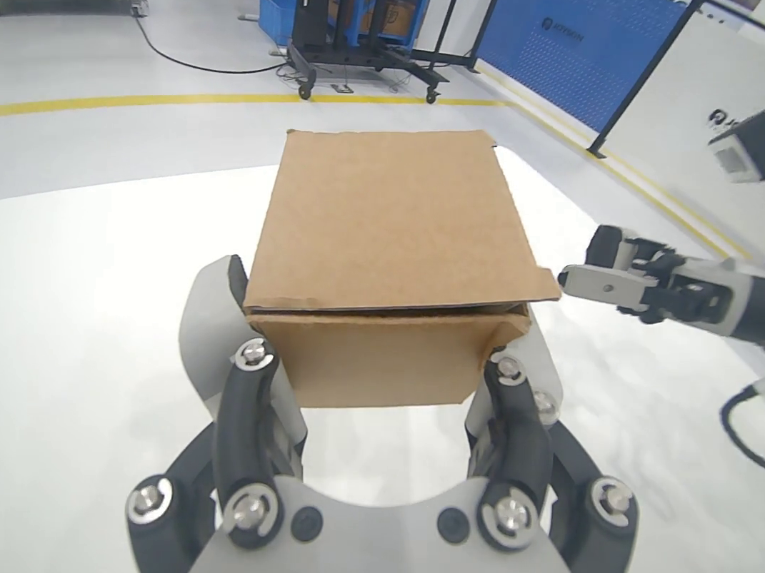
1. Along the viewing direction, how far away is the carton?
9.9 centimeters.
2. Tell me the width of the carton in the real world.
8.4 centimeters.
